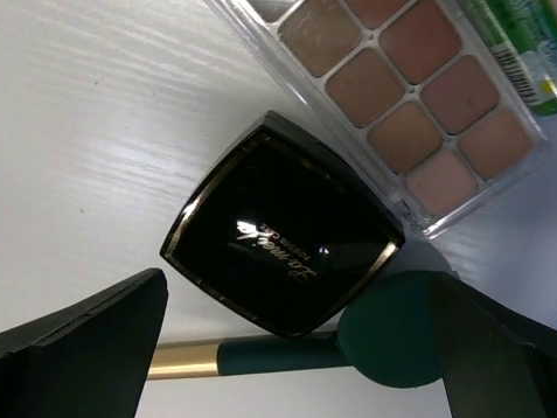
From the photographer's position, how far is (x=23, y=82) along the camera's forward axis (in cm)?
15.8

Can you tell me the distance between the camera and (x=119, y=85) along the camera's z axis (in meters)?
0.155

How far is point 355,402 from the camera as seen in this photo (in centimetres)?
20.9

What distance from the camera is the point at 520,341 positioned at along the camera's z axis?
0.272ft

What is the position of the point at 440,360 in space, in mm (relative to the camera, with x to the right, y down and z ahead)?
(48, 45, 132)

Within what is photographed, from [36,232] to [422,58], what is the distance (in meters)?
0.156

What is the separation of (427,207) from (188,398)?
14.5 centimetres

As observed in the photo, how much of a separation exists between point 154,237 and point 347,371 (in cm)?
10.2

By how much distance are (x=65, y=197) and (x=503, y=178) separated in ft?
0.514

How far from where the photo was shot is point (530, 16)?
0.385ft

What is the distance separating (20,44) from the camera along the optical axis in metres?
0.153

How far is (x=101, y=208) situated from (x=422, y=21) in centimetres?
12.9

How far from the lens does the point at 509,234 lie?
0.162 meters

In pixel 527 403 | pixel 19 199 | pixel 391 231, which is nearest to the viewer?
pixel 527 403

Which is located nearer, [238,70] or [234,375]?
[238,70]

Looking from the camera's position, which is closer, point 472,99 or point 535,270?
point 472,99

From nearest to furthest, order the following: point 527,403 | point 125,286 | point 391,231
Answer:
1. point 527,403
2. point 125,286
3. point 391,231

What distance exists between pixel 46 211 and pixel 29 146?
2.6 centimetres

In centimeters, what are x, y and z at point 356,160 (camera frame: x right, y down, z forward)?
(2.6, -1.6, 15.3)

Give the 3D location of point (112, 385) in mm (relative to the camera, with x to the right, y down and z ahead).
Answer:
(-41, 43, 114)

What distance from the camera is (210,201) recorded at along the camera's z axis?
5.92 inches

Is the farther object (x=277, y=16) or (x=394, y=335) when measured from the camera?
(x=394, y=335)

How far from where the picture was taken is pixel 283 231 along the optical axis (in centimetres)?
15.2
